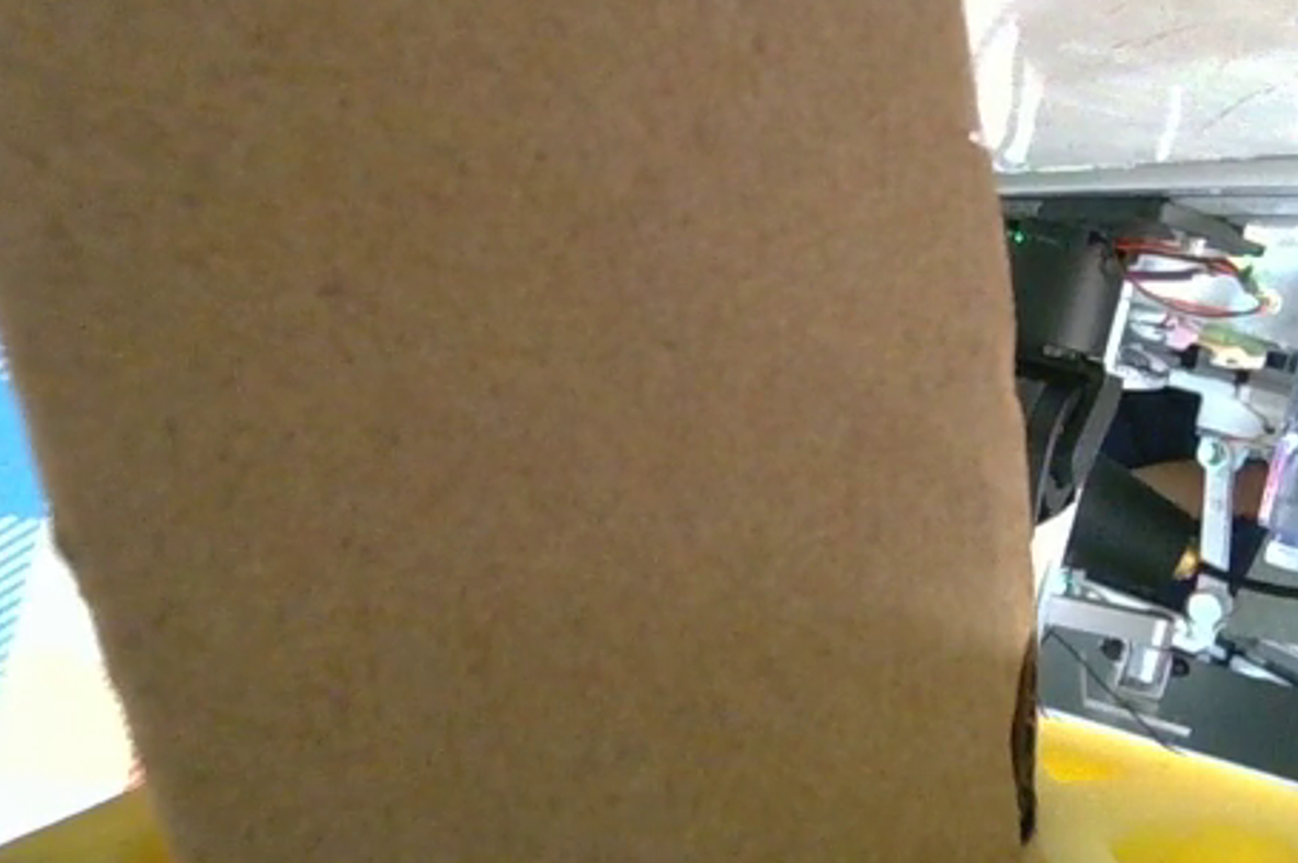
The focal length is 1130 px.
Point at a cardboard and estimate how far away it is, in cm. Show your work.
Pixel: (441, 50)
Endpoints: (1, 323), (1007, 319)
Apparent size = √((1007 - 1)² + (323 - 319)²) = 1006 px
Real size ≈ 5.0 cm
Distance = focal length · real size / apparent size = 1130 · 5.0 / 1006 = 5.6 cm
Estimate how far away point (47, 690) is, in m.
0.743
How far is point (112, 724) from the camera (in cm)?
75.6
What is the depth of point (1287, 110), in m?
0.292
